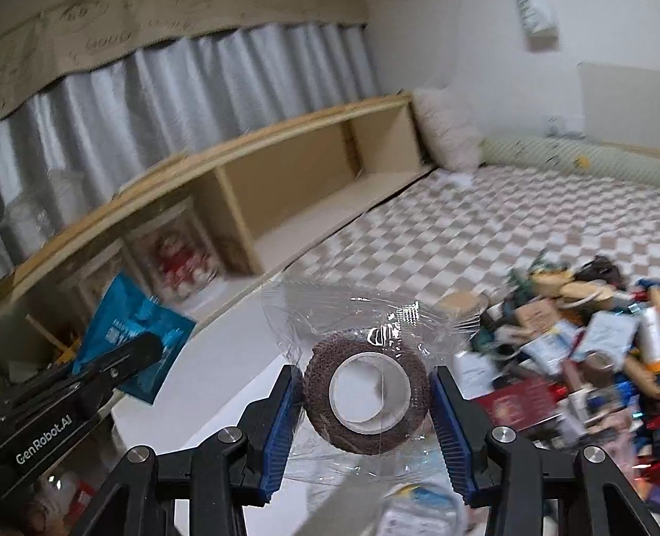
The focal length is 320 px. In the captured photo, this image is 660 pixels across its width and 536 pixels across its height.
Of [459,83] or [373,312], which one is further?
[459,83]

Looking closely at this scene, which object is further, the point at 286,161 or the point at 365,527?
the point at 286,161

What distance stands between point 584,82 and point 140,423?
4.772 feet

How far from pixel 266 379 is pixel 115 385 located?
32.6 cm

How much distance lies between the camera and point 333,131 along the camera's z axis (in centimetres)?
108.5

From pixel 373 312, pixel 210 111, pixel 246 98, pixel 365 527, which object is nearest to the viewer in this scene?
pixel 373 312

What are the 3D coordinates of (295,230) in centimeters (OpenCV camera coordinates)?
(-9.5, -10.1, 86.9)

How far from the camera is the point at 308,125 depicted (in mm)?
693

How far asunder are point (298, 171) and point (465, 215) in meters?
0.546

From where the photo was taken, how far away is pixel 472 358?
37.6 cm

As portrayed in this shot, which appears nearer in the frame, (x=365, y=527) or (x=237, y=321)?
(x=365, y=527)

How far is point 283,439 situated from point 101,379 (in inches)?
4.05

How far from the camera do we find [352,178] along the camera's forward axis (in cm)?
119.2

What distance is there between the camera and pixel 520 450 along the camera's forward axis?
0.059m

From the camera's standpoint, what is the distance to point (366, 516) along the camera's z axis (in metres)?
0.216

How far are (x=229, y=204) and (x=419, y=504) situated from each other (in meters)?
0.571

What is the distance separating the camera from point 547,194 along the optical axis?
745mm

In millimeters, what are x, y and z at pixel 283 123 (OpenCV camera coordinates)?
(-107, -316, 650)

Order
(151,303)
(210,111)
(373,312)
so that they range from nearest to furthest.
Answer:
(373,312), (151,303), (210,111)

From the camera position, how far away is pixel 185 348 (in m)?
0.355

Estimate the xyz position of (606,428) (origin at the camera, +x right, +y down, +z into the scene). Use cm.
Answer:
(24.7, 14.2, 18.0)

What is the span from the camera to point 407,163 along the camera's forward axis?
1.069 metres

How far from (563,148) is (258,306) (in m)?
1.091
